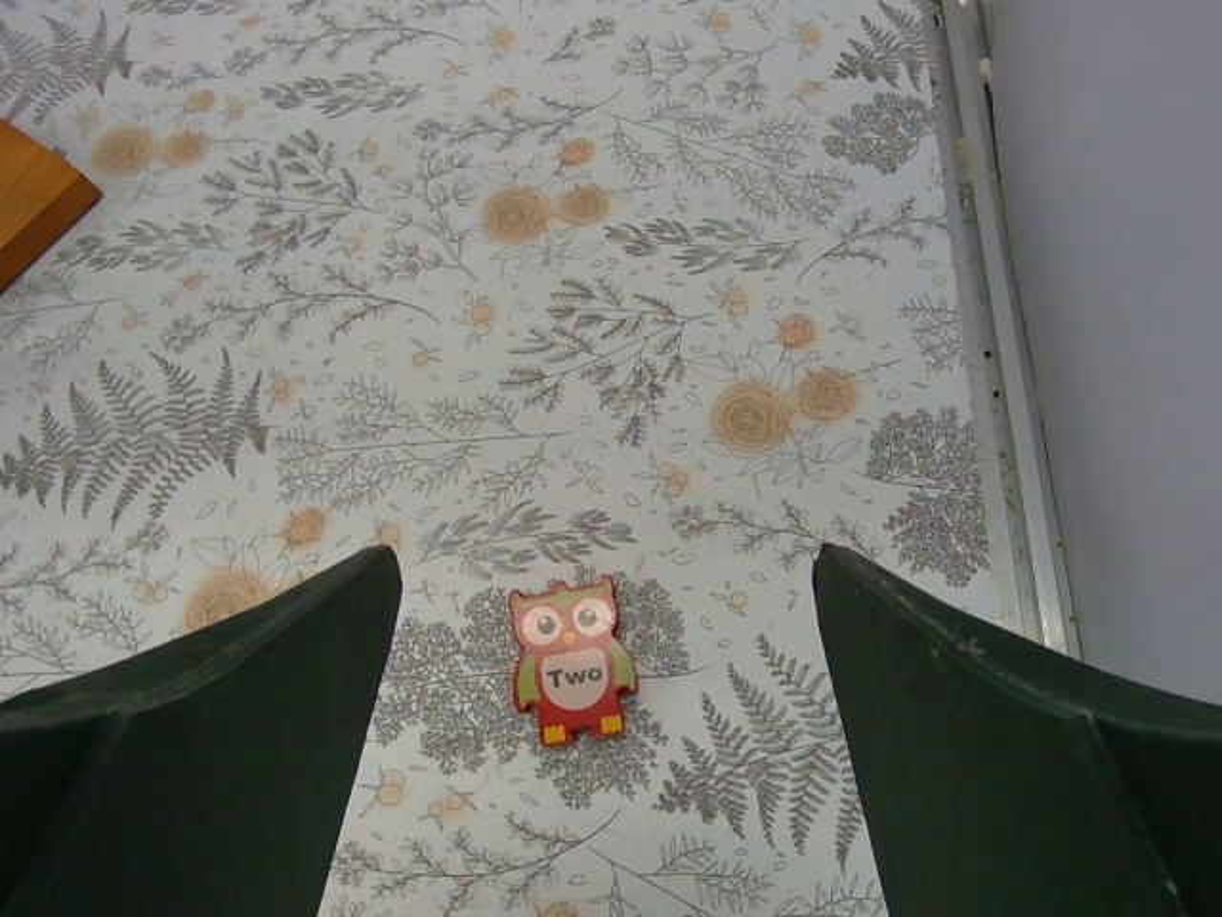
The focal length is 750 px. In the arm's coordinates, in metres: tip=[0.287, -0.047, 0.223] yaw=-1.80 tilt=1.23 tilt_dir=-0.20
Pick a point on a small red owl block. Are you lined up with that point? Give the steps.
Small red owl block: pixel (575, 673)
Where the gripper would land if it went straight down: (639, 666)
Error right in the image ~ -0.028 m
Error up in the image ~ -0.002 m
Image right, in the arm's axes = (cos(yaw), sin(yaw)) = (cos(-1.80), sin(-1.80)) = (-0.227, -0.974)
Image up, in the arm's axes = (-sin(yaw), cos(yaw)) = (0.974, -0.227)
Move = error right * image right + error up * image up = -0.028 * (-0.227, -0.974) + (-0.002) * (0.974, -0.227) = (0.004, 0.028) m
Target = tip + move = (0.287, -0.047) + (0.004, 0.028) = (0.291, -0.019) m
Length of the move = sqrt(0.004**2 + 0.028**2) = 0.028 m
Lined up (within 0.02 m)? 0.028 >= 0.02, so no
